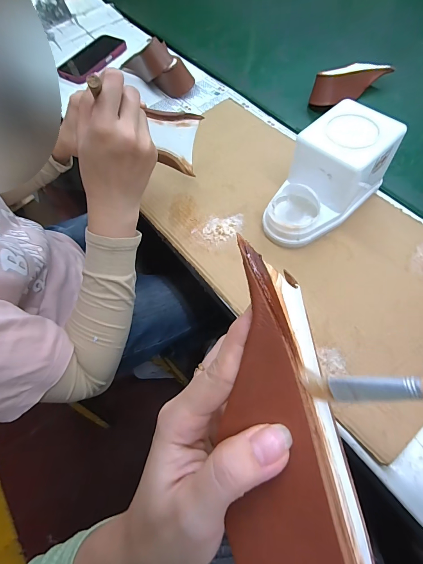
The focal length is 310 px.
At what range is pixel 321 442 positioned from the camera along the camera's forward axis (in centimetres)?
13.4

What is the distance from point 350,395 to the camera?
4.96 inches

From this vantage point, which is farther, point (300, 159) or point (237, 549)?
point (300, 159)

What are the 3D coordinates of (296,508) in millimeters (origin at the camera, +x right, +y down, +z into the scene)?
(36, 96, 130)

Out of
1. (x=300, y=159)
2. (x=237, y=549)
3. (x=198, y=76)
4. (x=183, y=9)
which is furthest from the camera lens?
(x=183, y=9)

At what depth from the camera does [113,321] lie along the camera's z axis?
1.080 feet

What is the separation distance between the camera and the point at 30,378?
0.283 meters

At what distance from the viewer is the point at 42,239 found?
0.444 m

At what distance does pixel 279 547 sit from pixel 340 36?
36.67 inches

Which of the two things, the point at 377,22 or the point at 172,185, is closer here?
the point at 172,185

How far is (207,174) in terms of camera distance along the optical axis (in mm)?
506

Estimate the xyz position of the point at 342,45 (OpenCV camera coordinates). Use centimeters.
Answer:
(29.3, -53.0, 69.1)

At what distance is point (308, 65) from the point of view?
0.671 m

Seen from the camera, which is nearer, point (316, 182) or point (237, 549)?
point (237, 549)

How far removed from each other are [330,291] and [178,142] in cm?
29.5

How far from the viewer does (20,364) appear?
10.66 inches

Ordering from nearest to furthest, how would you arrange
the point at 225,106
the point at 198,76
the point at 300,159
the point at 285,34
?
the point at 300,159 → the point at 225,106 → the point at 198,76 → the point at 285,34

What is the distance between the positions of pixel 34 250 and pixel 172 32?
698mm

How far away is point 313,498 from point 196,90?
0.686 metres

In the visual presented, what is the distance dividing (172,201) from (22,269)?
23.5 centimetres

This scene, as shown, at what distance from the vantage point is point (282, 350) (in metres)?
0.137

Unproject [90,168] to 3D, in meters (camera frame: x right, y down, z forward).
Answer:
(-0.107, -0.101, 0.273)

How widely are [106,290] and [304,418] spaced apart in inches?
9.40
